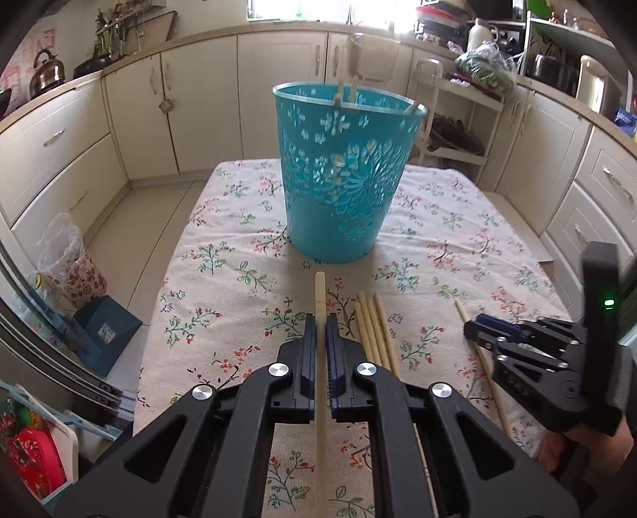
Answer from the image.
**Question:** Report the point-to-point distance between the teal basket at (x=342, y=179) and the tabletop at (x=223, y=279). No need to be exact.
**Answer:** 15 centimeters

**Question:** Report the point-to-point distance between point (x=307, y=465) and point (x=258, y=286). No need to be exact.
**Answer:** 16 centimeters

**Question:** Report the point-to-point distance between point (x=308, y=355) and point (x=198, y=202). No need to be exact.
**Answer:** 30 centimeters

**Question:** Report the point-to-point distance between point (x=365, y=84) and point (x=462, y=250). No need to be exact.
**Answer:** 93 centimeters

**Question:** Checking: how far is point (x=365, y=84) from my camera right now? No need to be exact.
**Answer:** 85 centimeters

